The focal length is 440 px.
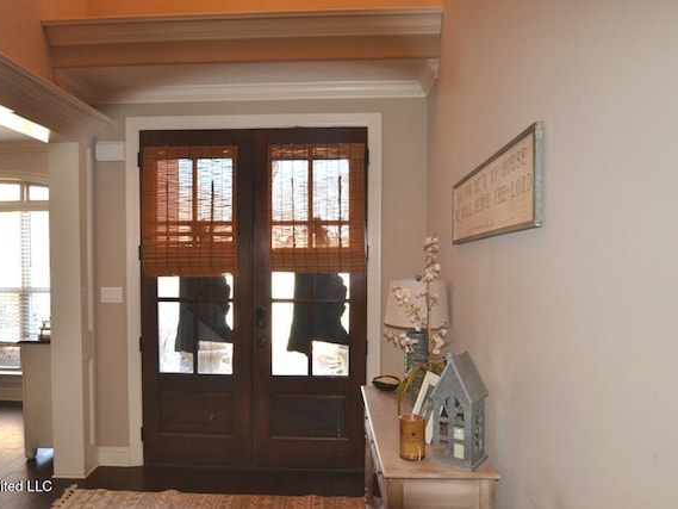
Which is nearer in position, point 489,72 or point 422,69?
point 489,72

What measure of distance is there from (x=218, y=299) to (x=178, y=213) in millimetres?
663

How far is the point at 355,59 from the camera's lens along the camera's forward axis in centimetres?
256

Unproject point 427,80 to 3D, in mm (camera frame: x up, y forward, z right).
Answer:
(1106, 2795, 558)

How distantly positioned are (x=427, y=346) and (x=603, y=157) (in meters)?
1.27

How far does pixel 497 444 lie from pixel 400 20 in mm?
2181

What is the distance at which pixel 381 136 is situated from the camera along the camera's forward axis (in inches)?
119

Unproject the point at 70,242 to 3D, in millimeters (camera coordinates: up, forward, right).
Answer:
(80, 2870, -1795)

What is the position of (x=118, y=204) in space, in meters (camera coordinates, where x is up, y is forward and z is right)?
(0.36, 3.06, -1.57)

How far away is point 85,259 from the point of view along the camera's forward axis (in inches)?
116

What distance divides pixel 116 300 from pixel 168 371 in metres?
0.63

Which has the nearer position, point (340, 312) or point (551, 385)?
point (551, 385)

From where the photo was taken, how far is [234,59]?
2563 mm

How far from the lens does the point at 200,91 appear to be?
9.77 ft

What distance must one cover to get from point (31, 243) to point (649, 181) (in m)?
5.48

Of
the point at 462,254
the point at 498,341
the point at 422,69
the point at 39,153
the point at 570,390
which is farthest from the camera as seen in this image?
the point at 39,153

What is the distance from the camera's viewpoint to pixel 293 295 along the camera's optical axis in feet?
10.0

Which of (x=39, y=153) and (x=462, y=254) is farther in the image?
(x=39, y=153)

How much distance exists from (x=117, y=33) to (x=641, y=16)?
2.66 metres

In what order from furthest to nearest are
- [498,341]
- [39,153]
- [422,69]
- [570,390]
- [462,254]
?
[39,153], [422,69], [462,254], [498,341], [570,390]

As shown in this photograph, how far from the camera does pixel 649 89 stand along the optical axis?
774 millimetres

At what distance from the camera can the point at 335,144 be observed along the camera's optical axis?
3.00m

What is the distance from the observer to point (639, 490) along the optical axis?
805mm
